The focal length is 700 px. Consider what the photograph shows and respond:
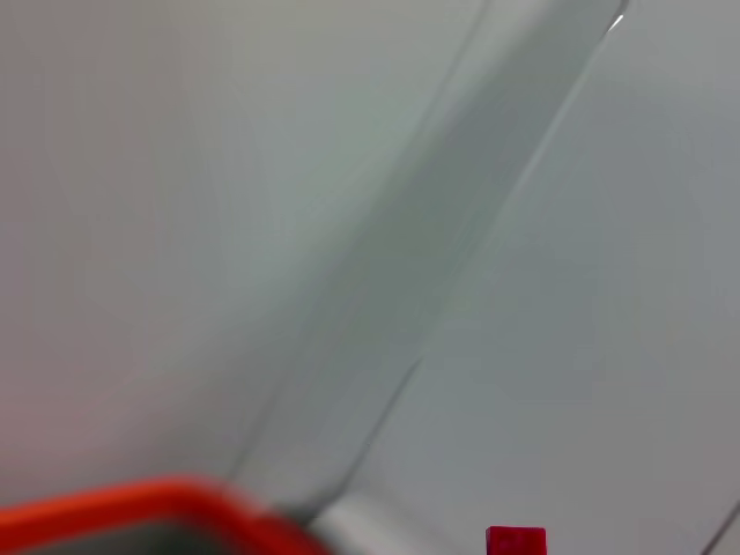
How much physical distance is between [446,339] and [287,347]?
384mm

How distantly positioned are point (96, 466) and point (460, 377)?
55.0 cm

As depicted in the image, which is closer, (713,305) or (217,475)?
(217,475)

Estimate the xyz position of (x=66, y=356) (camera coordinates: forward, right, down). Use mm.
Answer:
(370, -154, 39)

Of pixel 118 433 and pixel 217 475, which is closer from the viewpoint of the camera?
pixel 118 433

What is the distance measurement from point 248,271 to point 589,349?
0.513 metres

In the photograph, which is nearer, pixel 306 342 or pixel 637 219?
pixel 306 342

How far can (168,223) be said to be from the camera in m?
0.378

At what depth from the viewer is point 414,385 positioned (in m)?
0.928

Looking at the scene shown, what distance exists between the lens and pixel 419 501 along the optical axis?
0.925 m

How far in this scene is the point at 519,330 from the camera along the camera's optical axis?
2.858 ft

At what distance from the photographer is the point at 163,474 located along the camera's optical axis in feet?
1.635

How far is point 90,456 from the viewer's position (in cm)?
42.7

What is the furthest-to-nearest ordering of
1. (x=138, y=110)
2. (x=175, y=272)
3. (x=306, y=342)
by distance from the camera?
(x=306, y=342), (x=175, y=272), (x=138, y=110)

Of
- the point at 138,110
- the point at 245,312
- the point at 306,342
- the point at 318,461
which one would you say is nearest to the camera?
the point at 138,110

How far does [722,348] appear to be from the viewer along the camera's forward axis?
77.4 cm

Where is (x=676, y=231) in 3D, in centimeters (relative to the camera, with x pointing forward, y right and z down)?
(79.4, 35.1, -5.6)

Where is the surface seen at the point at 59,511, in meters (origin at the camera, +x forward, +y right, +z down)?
(0.340, -0.145, 0.110)

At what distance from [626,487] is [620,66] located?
0.486 m

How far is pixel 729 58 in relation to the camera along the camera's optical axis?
77.6 centimetres

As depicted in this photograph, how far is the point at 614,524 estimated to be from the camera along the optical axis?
0.823m

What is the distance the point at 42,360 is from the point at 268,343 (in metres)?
0.201

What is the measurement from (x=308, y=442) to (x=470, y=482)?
0.303 meters
